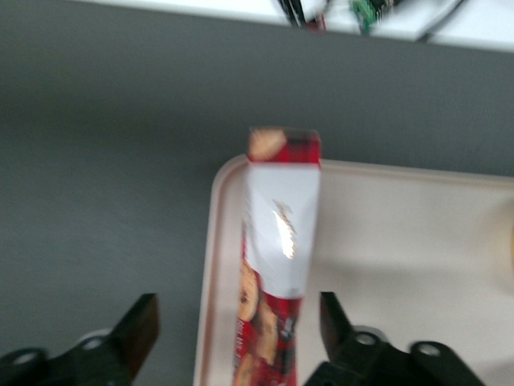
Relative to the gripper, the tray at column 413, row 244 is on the right.
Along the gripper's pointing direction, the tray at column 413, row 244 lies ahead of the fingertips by 4.3in.
